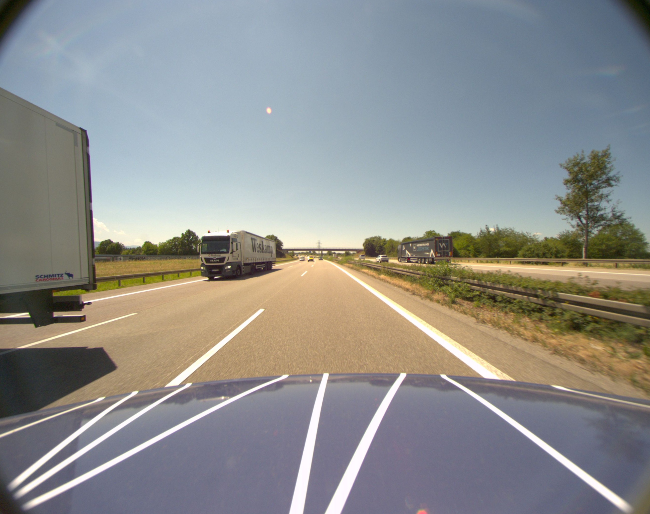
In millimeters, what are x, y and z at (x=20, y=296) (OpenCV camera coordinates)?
(-4480, 539, 3340)

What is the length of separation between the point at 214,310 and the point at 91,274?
3580mm

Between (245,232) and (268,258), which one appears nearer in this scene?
(245,232)

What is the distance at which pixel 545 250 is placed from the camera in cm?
2640

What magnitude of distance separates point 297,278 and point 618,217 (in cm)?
3131

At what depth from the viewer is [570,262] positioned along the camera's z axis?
69.0ft

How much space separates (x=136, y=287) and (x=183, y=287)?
364 cm

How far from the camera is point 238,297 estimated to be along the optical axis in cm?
982

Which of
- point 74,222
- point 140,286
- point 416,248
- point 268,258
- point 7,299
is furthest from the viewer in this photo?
point 416,248

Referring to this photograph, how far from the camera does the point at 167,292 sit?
12344 millimetres

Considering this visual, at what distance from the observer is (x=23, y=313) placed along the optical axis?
178 inches

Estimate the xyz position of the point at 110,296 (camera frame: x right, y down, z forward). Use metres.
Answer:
(-10.86, 1.84, 11.50)

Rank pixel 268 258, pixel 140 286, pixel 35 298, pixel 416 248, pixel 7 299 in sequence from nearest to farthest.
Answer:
pixel 7 299 → pixel 35 298 → pixel 140 286 → pixel 268 258 → pixel 416 248

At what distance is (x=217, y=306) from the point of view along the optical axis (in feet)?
26.7

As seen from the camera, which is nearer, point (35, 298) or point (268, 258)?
point (35, 298)

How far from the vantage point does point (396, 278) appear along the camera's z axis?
14151 millimetres

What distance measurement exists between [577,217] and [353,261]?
24057 mm

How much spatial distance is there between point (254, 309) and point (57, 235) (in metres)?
4.71

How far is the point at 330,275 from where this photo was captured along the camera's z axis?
1920cm

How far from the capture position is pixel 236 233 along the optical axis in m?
19.2

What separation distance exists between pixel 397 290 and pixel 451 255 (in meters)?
23.7

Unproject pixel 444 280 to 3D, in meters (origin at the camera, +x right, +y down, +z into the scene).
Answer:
(4.30, 0.75, 8.27)

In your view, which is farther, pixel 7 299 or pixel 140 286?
pixel 140 286
